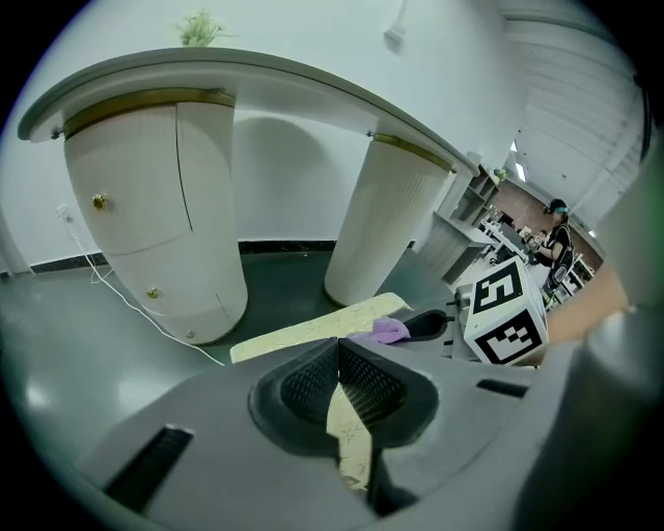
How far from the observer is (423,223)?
128.1 cm

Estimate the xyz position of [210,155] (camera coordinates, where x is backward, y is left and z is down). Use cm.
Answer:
(-21.2, 22.8, -20.4)

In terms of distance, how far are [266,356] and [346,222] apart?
58.0 cm

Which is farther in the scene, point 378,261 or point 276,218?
point 276,218

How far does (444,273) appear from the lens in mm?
1260

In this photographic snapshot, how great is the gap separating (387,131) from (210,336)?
0.84 meters

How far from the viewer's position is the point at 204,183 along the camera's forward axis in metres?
0.23

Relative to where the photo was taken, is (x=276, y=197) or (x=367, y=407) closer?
(x=367, y=407)

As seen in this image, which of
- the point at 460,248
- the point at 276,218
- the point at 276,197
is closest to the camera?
the point at 276,197

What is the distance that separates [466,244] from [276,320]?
57.48 inches

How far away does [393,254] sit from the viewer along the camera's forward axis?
578 millimetres

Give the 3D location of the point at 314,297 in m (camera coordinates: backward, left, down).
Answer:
(-0.799, 0.092, 0.170)

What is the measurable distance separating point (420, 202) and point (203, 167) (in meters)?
0.55

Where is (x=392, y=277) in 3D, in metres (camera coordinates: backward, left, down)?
(-1.095, -0.437, 0.095)

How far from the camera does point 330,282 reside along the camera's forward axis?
30.74 inches

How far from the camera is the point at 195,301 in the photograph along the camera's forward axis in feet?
1.10

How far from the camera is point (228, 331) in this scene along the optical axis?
0.52 m

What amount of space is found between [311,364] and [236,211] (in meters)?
0.84

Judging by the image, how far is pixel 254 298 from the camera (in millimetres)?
696

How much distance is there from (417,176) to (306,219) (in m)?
0.64

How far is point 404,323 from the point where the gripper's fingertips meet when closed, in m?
0.16

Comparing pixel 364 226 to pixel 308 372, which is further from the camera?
pixel 364 226

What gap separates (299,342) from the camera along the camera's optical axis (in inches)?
8.27

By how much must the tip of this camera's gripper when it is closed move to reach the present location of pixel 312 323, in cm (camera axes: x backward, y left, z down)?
(-13.8, 4.1, 4.4)

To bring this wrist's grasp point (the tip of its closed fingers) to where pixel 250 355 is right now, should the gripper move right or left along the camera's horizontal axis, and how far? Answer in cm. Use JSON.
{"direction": "left", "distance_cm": 12.1}

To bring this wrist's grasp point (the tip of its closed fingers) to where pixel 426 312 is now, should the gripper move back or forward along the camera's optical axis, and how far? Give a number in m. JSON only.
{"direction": "forward", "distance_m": 0.100}

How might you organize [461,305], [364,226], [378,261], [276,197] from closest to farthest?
1. [461,305]
2. [364,226]
3. [378,261]
4. [276,197]
